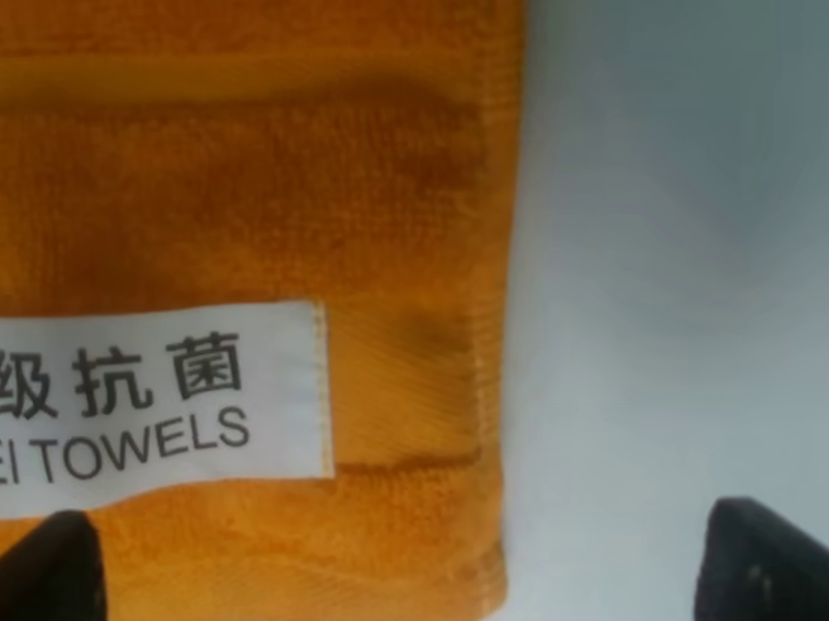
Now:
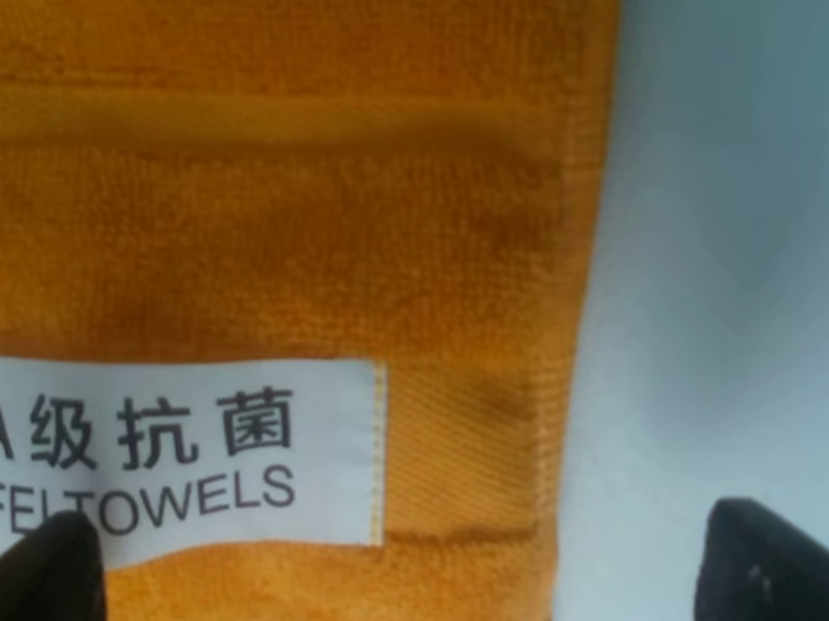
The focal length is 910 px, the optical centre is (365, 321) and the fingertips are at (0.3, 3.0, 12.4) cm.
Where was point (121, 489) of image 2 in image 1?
[82, 435]
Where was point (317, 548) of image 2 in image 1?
[274, 484]
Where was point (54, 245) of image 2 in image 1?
[5, 209]
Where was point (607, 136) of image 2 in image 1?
[522, 76]
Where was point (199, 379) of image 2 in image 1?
[148, 327]
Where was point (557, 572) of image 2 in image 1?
[503, 494]
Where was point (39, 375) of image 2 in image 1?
out of view
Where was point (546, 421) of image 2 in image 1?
[482, 352]
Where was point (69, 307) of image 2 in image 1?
[23, 267]
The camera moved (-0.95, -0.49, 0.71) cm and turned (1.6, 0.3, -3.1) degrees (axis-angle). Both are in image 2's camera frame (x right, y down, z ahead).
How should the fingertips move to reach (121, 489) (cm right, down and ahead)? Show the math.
Match in image 1: (82, 435)
Lens distortion: small
Without the rotation = (82, 435) rotated by (-1.6, -0.3, 3.1) degrees = (69, 445)
Shift in x = 69 − 121 = -52 px
Pixels from centre = 69 − 365 = -296 px
Depth = (focal length × move right − pixels from centre × move ahead) / shift = (910 × (-0.95) − (-296) × 0.71) / (-52) = (-864.5 − (-210.16)) / (-52) = -654.34 / (-52) = 12.6 cm
Right of the camera = (x − centre x) × depth / focal length = (121 − 365) × 12.6 / 910 = -3.4 cm
Down from the camera = (y − centre y) × depth / focal length = (489 − 321) × 12.6 / 910 = 2.3 cm
Offset = (right, down, depth) − fingertips = (-3.4, 2.3, 12.6) − (0.3, 3.0, 12.4) = (-3.7, -0.7, 0.2) cm
Between the fingers? maybe
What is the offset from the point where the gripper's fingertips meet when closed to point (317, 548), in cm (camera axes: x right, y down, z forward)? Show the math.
Match in image 1: (274, 484)
Lens distortion: small
Without the rotation = (274, 484) rotated by (-1.6, -0.3, 3.1) degrees = (259, 505)
Shift in x = 259 − 317 = -58 px
Pixels from centre = 259 − 365 = -106 px
Depth = (focal length × move right − pixels from centre × move ahead) / shift = (910 × (-0.95) − (-106) × 0.71) / (-58) = (-864.5 − (-75.26)) / (-58) = -789.24 / (-58) = 13.6 cm
Right of the camera = (x − centre x) × depth / focal length = (317 − 365) × 13.6 / 910 = -0.7 cm
Down from the camera = (y − centre y) × depth / focal length = (548 − 321) × 13.6 / 910 = 3.4 cm
Offset = (right, down, depth) − fingertips = (-0.7, 3.4, 13.6) − (0.3, 3.0, 12.4) = (-1.0, 0.4, 1.2) cm
Between the fingers? maybe
